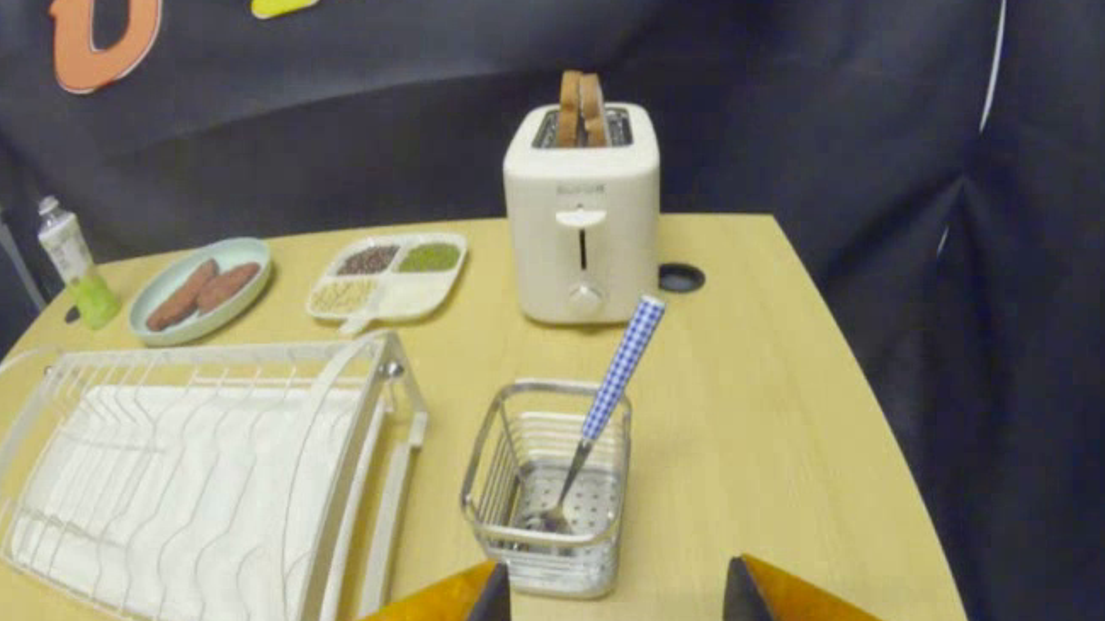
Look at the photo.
A gripper closing on the white toaster at x=582, y=211 needs an opening of about 4.6 inches.
In this photo, of the wooden table at x=781, y=444 and the divided tray at x=385, y=278, the more distant one is the divided tray.
The direct distance between the white toaster at x=582, y=211 and the divided tray at x=385, y=278 works out to 10.4 inches.
The estimated distance from the spoon at x=607, y=400 to the wooden table at x=781, y=444 is 6.0 inches.
From the viewpoint of this photo, the spoon at x=607, y=400 is 11.3 inches away.
